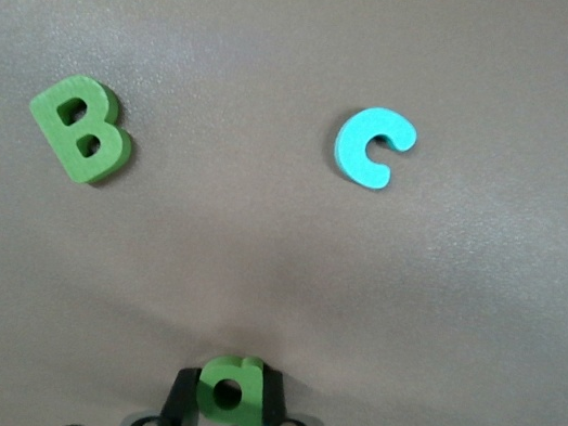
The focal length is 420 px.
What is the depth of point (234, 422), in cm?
15.0
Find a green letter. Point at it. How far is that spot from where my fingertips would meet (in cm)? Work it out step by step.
Where the fingertips would meet: pixel (229, 408), depth ≈ 16.4 cm
Green letter: pixel (75, 112), depth ≈ 14.0 cm
Forward = object depth - fingertip depth = 14.0 - 16.4 = -2.4 cm
Right of the fingertips ≈ -5.0 cm
Down from the fingertips ≈ -10.8 cm
Total distance = sqrt(forward^2 + right^2 + down^2) = sqrt((-2.4)^2 + (-5.0)^2 + (-10.8)^2) = 12.1 cm
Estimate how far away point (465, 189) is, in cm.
14.1
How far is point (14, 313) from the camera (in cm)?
15.3
